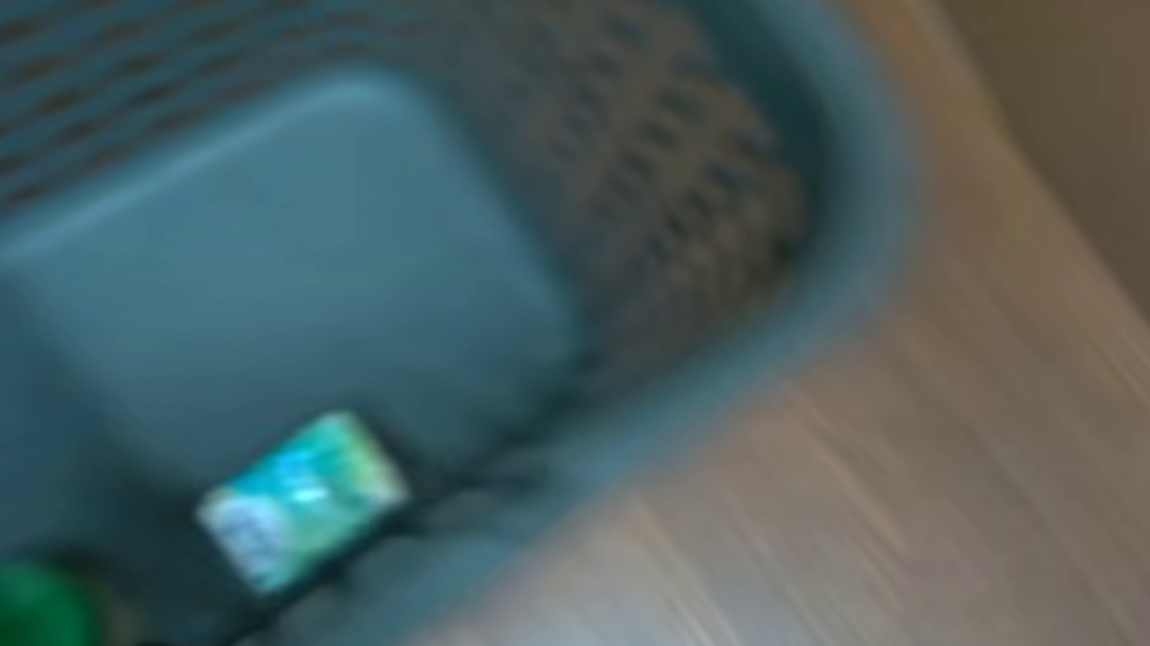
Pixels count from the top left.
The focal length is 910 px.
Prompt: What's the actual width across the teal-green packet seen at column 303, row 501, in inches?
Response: 2.3 inches

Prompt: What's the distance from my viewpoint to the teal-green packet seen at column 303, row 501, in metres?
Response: 0.427 metres

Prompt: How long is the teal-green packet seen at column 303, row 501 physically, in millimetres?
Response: 86 millimetres

